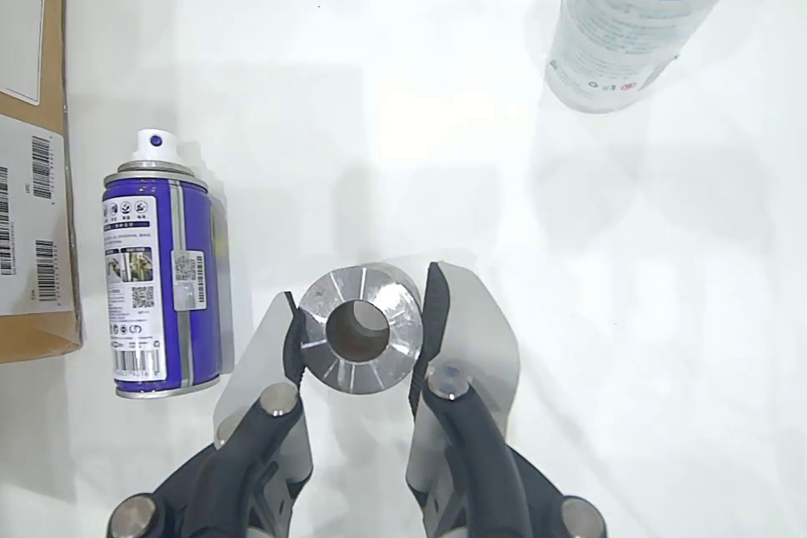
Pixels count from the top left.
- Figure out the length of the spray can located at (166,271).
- 11.7 cm
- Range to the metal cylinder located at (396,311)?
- 11.4 cm
